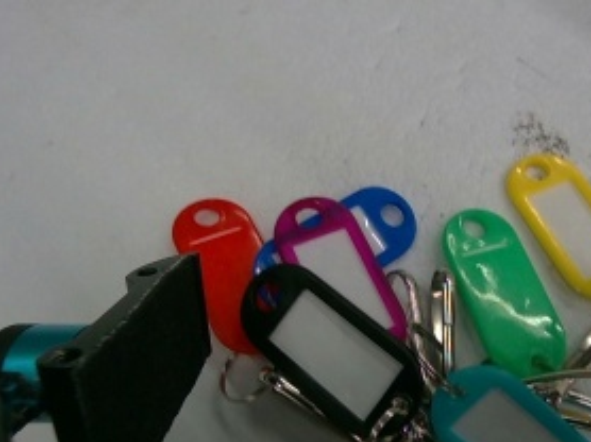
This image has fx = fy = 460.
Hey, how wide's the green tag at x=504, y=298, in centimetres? Something like 2.0 centimetres.
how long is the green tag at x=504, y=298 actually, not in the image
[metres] Looks like 0.045 metres.
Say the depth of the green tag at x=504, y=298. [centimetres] Close to 11.6 centimetres.
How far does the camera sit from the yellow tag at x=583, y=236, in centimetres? Maybe 12.6 centimetres.
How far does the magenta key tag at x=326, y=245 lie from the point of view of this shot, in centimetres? Roughly 11.9 centimetres.
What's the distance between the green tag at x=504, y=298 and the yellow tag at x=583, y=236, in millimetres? That's roughly 31 millimetres.
